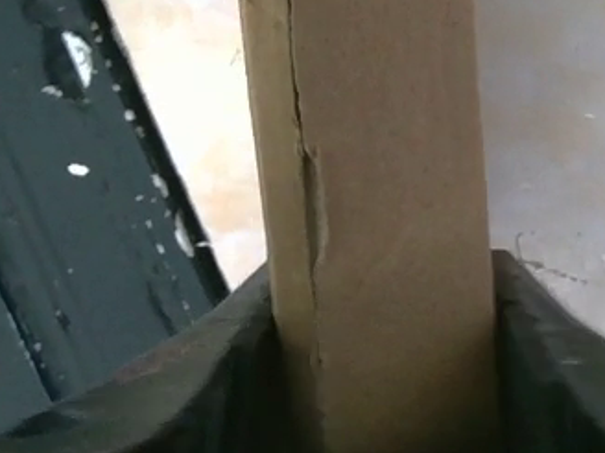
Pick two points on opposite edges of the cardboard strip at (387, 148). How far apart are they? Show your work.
True span ≈ 2.9 cm
Edges: (259, 158), (479, 142)
Span in the image = √((479 − 259)² + (158 − 142)²) = 221 px
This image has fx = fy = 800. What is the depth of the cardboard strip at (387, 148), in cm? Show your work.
Distance = focal length × true span / span in the image = 800 × 2.9 / 221 = 10.5 cm
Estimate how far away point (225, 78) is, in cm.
25.3
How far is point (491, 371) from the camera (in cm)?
11.1
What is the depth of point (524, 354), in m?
0.098
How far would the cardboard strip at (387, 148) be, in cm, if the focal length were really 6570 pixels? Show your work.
Distance = focal length × true span / span in the image = 6570 × 2.9 / 221 = 86.2 cm
